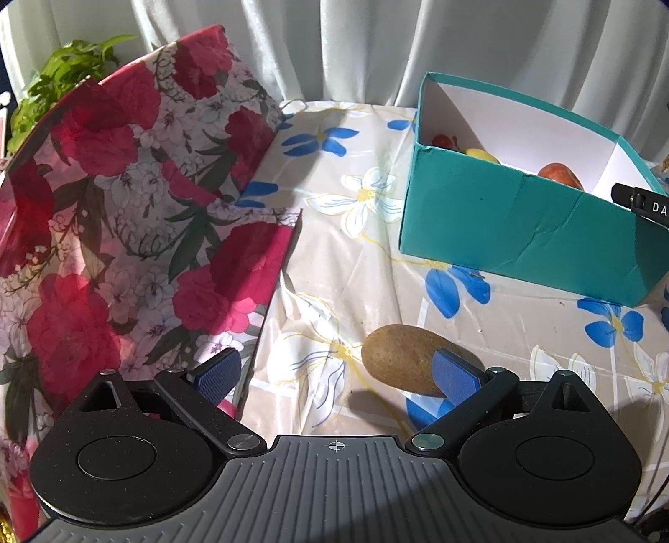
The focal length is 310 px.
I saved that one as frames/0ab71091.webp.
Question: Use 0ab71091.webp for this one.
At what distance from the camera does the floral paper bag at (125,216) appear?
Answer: Approx. 8.6 inches.

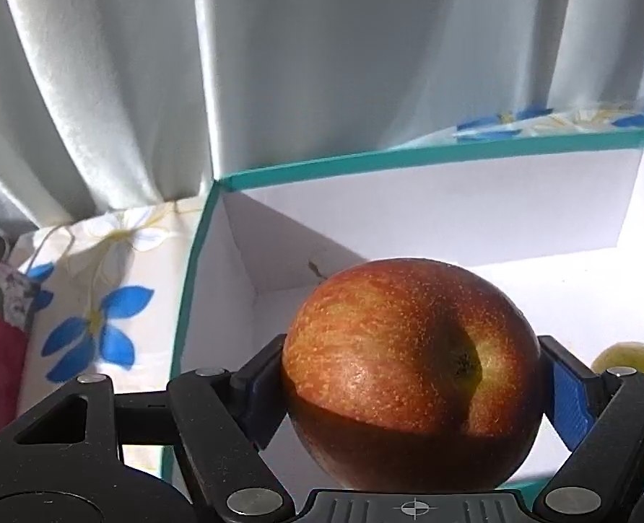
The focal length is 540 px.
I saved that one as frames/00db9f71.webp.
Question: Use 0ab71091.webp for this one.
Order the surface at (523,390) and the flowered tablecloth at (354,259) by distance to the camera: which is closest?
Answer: The surface at (523,390).

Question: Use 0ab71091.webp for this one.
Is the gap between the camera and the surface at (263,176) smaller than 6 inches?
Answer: No.

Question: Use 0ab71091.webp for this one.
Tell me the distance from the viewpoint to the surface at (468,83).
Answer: Approx. 11.8 inches.

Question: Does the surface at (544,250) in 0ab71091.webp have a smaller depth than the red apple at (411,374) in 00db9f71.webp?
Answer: No.

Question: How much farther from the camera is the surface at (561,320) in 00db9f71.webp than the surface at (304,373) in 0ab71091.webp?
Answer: 5.1 inches.

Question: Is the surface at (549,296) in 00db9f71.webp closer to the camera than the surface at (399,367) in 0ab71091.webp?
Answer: No.

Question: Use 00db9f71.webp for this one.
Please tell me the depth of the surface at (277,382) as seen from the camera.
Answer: Approx. 4.7 inches.

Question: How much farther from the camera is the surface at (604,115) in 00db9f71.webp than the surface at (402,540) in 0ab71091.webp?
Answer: 17.9 inches.

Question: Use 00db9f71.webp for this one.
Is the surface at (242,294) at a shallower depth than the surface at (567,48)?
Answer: Yes.

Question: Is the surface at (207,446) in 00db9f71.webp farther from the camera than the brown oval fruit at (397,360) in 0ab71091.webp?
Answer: No.

